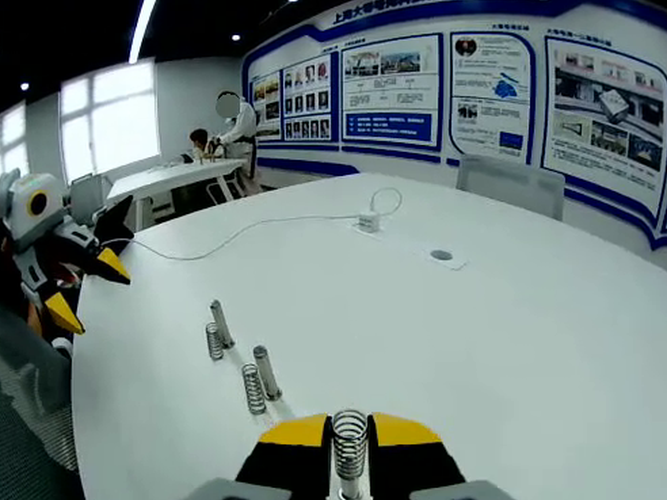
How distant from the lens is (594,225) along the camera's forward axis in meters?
1.35

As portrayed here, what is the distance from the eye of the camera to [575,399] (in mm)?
181

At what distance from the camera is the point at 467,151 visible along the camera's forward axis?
6.539 ft

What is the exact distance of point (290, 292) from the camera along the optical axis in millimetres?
391

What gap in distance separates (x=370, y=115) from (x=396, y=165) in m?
0.58

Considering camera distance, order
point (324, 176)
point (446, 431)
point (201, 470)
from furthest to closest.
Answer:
point (324, 176)
point (446, 431)
point (201, 470)

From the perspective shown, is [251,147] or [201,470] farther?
[251,147]

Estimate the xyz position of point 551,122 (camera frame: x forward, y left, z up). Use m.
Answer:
(1.388, -1.452, 0.933)

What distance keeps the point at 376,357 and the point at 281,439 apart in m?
0.21

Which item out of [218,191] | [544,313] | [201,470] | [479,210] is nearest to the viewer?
[201,470]

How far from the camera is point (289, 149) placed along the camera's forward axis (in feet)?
12.50

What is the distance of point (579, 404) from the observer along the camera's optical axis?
0.17m

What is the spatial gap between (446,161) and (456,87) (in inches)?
25.65

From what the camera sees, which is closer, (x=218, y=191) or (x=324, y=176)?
(x=218, y=191)

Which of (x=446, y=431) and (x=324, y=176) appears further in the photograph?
(x=324, y=176)

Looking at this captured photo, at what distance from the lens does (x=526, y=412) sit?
0.18 metres

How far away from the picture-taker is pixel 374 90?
2.44 m

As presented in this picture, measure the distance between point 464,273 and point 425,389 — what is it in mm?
253

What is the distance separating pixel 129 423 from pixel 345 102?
315.2 cm

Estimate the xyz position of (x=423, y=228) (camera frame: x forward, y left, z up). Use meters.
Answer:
(0.614, -0.200, 0.051)

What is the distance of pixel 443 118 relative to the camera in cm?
202.9

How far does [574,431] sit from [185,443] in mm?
353

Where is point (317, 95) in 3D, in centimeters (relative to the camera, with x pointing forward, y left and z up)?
(305.3, 20.8, 185.4)
